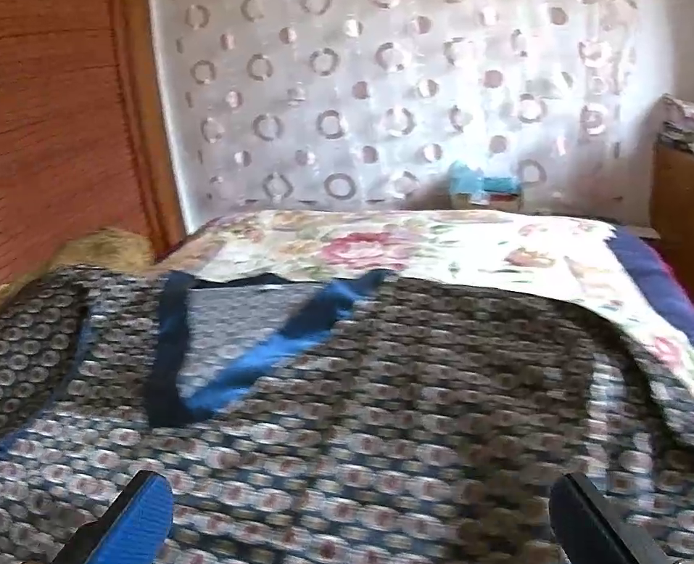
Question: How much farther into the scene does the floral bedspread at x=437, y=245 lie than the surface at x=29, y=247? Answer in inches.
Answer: 11.9

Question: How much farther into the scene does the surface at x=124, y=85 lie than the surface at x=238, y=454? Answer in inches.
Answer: 37.3

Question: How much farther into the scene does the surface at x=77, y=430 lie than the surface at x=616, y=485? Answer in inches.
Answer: 3.1

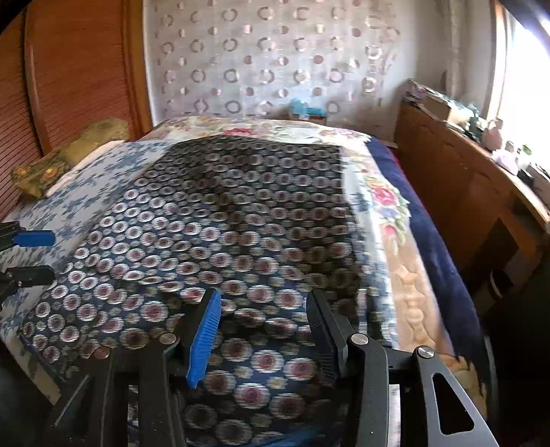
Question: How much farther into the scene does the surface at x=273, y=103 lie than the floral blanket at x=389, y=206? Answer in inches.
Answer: 42.4

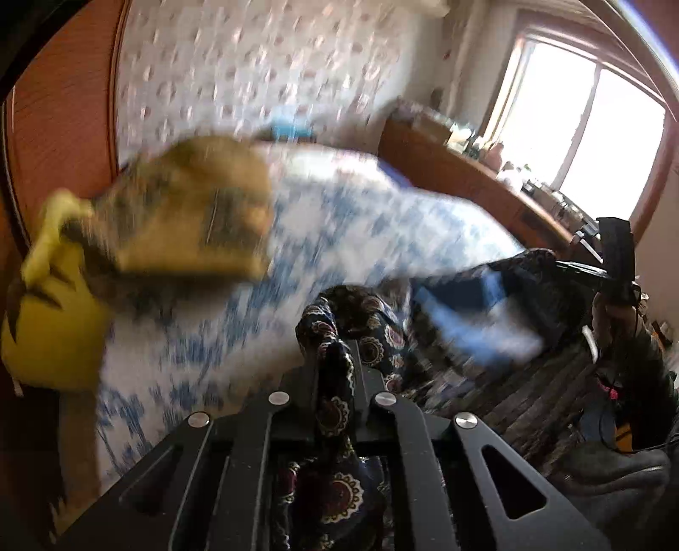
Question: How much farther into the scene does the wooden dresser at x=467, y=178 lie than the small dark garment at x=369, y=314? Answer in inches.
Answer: 51.4

